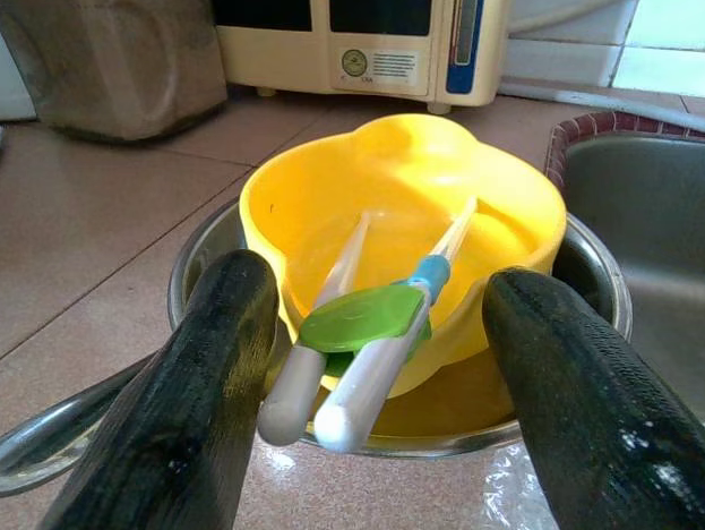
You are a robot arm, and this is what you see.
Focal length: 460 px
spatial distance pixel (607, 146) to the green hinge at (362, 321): 357 millimetres.
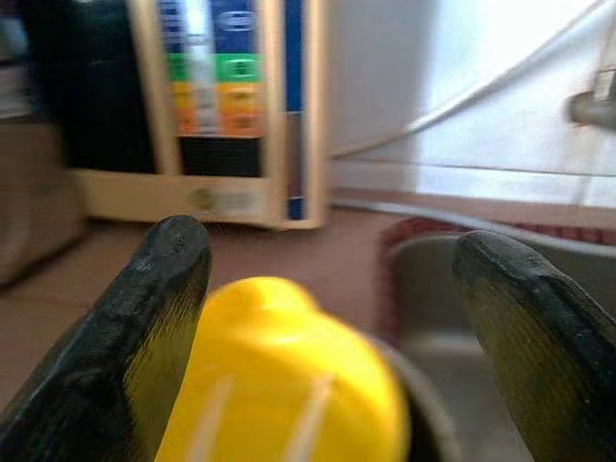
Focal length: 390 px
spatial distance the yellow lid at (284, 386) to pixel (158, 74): 241 millimetres.
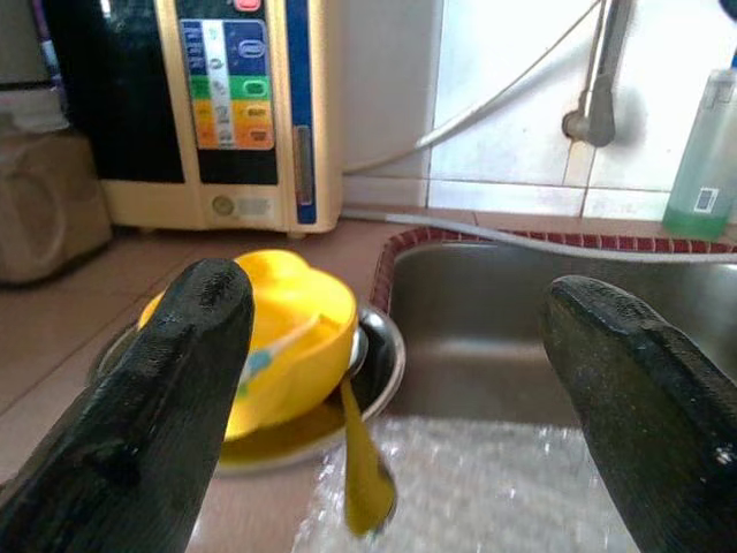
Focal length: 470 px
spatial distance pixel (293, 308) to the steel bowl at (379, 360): 65 millimetres.
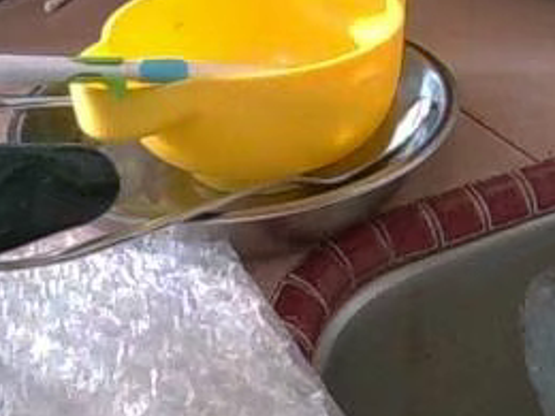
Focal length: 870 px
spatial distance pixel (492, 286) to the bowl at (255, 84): 122 millimetres.
